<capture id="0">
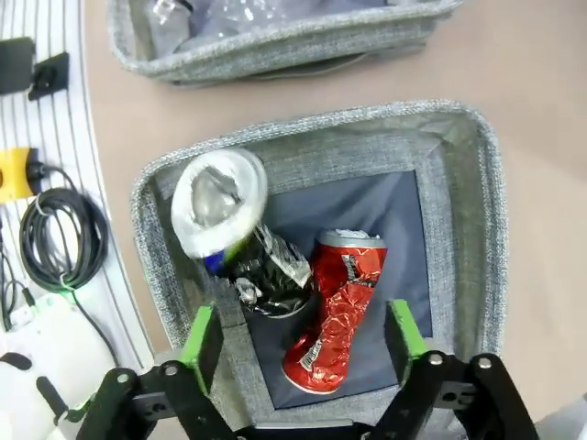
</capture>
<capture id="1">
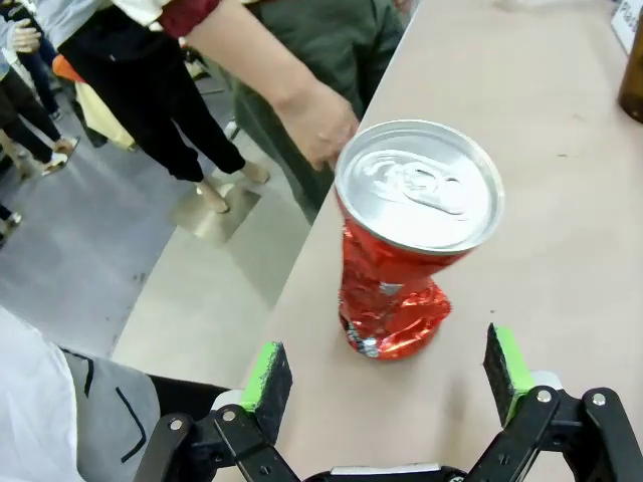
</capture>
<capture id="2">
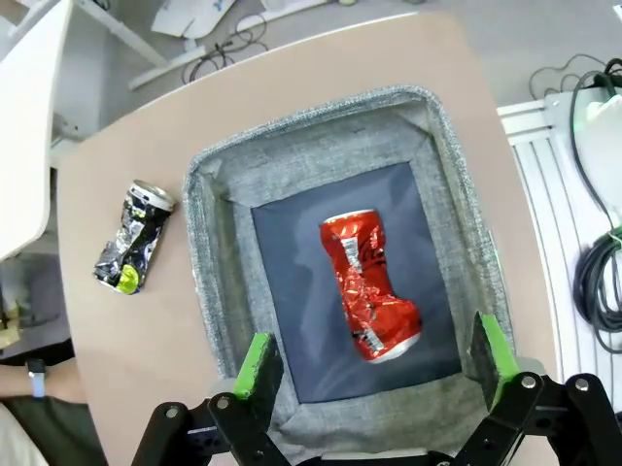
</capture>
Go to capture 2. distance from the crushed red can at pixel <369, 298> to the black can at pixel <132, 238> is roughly 0.255 m
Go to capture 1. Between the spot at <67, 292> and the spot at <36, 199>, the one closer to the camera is the spot at <67, 292>.
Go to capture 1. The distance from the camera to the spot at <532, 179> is 0.231 m.
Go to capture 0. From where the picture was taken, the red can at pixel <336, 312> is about 0.221 m away.
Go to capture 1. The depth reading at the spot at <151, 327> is 1.287 m.
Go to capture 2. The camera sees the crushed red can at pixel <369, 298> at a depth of 0.276 m.
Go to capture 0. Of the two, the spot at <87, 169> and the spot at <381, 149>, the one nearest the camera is the spot at <381, 149>.
